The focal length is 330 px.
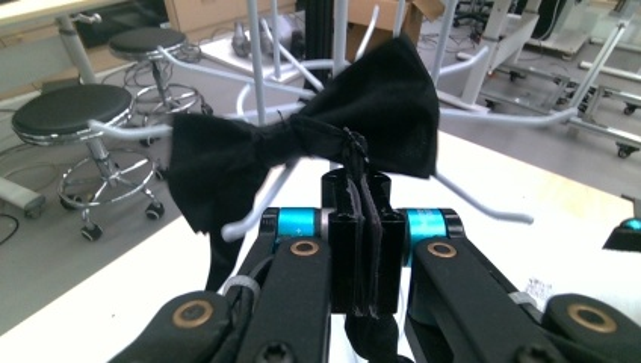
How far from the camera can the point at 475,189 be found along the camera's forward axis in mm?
445

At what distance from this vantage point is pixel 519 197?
438 mm

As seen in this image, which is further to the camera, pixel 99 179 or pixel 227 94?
pixel 227 94

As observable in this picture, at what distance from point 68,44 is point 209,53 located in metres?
1.035

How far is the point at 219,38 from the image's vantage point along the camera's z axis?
2.624 m

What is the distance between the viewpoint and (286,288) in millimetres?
60

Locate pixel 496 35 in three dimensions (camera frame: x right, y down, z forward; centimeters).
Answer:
(89.2, -74.0, 165.1)

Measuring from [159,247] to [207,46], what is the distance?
2.495 m

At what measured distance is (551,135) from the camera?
1.802 m

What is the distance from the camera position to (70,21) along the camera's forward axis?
1418 millimetres

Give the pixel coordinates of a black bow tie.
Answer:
[303, 148]

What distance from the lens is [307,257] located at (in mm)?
70

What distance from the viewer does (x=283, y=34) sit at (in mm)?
2145

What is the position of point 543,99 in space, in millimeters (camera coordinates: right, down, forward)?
(1420, -526, 2075)

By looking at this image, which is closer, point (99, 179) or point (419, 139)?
point (419, 139)

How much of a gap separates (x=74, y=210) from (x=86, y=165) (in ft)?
0.729

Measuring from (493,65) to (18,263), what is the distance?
2268 millimetres

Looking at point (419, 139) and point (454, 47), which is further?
point (454, 47)
